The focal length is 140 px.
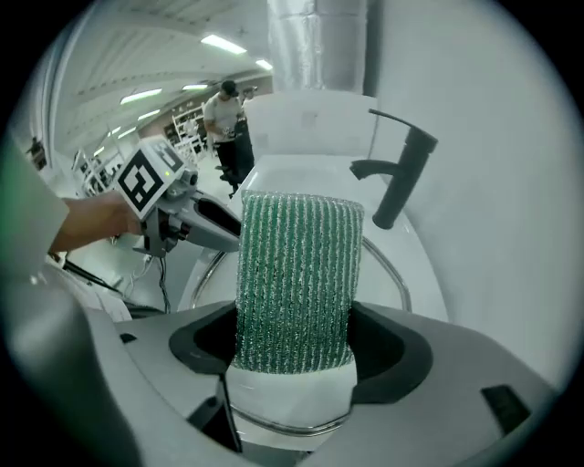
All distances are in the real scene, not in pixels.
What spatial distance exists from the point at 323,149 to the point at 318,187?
10.41 inches

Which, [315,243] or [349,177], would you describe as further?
[349,177]

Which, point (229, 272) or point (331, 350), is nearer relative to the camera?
point (331, 350)

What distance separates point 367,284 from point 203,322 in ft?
0.716

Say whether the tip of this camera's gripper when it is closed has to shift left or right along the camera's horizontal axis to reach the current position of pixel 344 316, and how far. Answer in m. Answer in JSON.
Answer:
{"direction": "right", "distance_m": 0.037}

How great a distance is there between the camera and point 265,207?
0.246 ft

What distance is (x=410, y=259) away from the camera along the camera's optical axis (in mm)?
191

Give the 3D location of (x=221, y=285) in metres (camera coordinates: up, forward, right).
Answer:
(-0.080, 0.191, -0.112)

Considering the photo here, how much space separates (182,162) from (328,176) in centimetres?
36.5

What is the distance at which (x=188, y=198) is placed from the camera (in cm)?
16.5

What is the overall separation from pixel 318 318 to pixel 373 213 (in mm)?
275

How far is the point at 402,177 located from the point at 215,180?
10.655ft

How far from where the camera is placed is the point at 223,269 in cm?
20.8

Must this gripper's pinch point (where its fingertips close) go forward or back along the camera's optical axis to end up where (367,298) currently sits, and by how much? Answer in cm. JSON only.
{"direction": "forward", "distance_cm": 7.6}

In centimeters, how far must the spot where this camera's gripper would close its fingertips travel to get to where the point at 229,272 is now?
13.8

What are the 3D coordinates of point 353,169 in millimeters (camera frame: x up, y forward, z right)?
(87, 169, 81)

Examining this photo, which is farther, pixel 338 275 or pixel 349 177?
pixel 349 177

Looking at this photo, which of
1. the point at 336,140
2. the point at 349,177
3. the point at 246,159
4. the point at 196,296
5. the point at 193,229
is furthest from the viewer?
the point at 246,159

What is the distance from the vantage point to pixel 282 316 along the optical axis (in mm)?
68

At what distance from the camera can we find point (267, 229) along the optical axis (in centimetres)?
7.4

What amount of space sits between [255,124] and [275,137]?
3.96 inches

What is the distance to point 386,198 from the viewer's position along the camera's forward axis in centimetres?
21.4

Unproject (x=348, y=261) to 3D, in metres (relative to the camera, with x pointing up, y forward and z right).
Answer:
(-0.016, 0.076, 0.032)

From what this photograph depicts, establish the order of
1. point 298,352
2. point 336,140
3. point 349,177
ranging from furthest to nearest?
point 336,140 > point 349,177 > point 298,352

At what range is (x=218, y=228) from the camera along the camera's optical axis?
0.577 ft

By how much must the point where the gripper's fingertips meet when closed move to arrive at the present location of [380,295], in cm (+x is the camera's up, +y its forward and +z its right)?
(-3.9, 6.8, 13.7)

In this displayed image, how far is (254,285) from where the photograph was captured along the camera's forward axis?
0.227 ft
